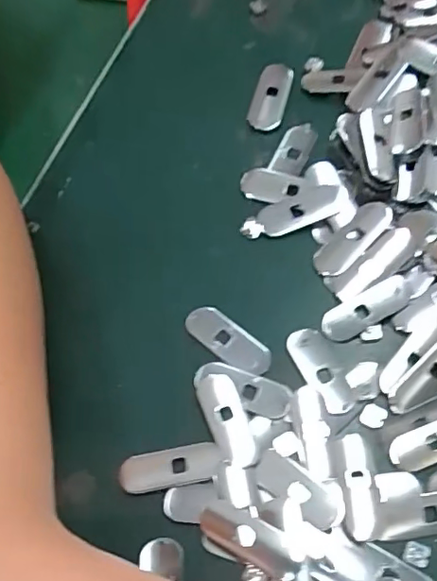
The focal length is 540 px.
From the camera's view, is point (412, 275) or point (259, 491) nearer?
point (259, 491)

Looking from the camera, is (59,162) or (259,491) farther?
(59,162)

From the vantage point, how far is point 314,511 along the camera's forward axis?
228 mm

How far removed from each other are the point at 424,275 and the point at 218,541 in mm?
176

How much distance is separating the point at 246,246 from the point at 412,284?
0.094 metres

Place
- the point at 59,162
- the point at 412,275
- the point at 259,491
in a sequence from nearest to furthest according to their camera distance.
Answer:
the point at 259,491 → the point at 412,275 → the point at 59,162

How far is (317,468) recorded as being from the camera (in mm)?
242

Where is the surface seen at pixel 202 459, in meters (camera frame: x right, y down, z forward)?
(-0.007, 0.083, 0.249)

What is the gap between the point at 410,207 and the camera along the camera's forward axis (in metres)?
0.311

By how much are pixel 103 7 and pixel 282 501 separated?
59.83 inches

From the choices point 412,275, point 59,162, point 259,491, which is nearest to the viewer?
point 259,491

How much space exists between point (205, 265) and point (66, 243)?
80mm

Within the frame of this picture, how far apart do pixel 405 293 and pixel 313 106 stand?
138mm

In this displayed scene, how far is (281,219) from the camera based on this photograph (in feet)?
1.051

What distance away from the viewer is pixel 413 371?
265mm

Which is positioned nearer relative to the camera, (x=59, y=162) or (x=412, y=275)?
(x=412, y=275)

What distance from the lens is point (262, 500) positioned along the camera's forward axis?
9.26 inches

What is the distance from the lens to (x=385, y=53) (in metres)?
0.372

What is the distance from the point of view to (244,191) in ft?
1.108

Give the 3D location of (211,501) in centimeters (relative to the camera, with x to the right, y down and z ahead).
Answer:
(-0.3, 10.0, 23.8)

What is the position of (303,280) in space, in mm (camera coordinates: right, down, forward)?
(48, -2, 301)

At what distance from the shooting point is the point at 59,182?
0.346 meters

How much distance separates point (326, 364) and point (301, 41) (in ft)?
0.749
